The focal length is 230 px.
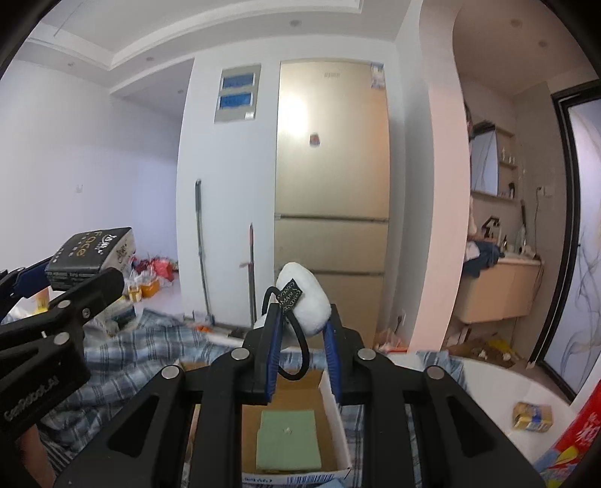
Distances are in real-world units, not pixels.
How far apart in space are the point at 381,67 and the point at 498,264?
4.078 ft

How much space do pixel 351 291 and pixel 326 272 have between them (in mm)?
146

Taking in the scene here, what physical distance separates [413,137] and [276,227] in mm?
1032

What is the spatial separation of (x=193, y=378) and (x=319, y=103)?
1120 mm

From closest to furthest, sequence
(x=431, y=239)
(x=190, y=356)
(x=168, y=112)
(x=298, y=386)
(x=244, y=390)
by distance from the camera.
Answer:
(x=244, y=390) → (x=298, y=386) → (x=190, y=356) → (x=431, y=239) → (x=168, y=112)

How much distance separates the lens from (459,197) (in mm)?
971

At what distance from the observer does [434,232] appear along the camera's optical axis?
3.369 ft

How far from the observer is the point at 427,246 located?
1.077 metres

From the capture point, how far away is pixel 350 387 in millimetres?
65

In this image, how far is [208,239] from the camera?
64.79 inches

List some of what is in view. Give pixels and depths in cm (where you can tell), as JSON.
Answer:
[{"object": "small yellow packet", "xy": [533, 415]}, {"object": "white plush toy", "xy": [306, 300], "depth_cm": 11.0}, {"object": "gold fridge", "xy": [331, 195], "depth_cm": 98.9}, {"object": "blue plaid cloth", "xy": [132, 349], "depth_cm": 31.8}, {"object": "red bottle", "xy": [579, 443]}]

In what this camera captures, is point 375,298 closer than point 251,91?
Yes

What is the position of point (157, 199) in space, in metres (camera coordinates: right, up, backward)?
(-2.053, 0.742, -2.832)

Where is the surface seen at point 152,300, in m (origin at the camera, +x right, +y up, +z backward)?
(-1.617, -0.544, -2.134)

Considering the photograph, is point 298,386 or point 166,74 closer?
point 298,386

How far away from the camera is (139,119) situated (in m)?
2.150

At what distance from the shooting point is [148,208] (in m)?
2.691

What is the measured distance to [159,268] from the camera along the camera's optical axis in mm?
2536
